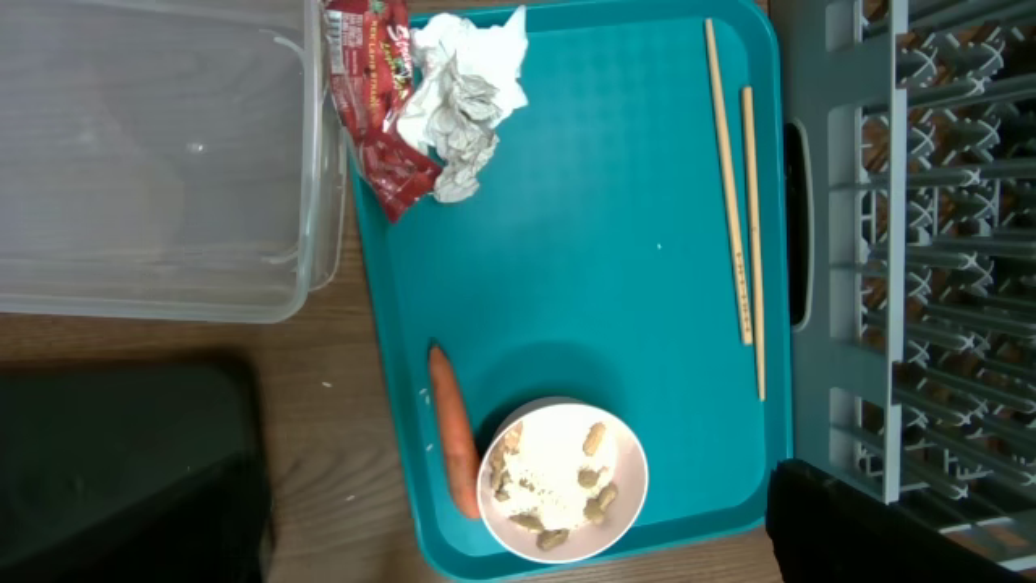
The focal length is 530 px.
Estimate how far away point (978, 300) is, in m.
0.417
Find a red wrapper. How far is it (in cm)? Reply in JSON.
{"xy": [368, 23], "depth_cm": 31.1}
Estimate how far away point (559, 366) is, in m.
0.396
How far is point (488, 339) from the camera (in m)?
0.386
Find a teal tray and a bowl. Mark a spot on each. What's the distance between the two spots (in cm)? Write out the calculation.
Teal tray: pixel (559, 276), depth ≈ 38.5 cm
Bowl: pixel (559, 412), depth ≈ 38.9 cm
Difference in the image plane ≈ 10.0 cm
Depth difference = 38.9 - 38.5 = 0.4 cm
Straight-line distance = √(difference in the image plane² + depth difference²) = √(10.0² + 0.4²) = 10.0 cm
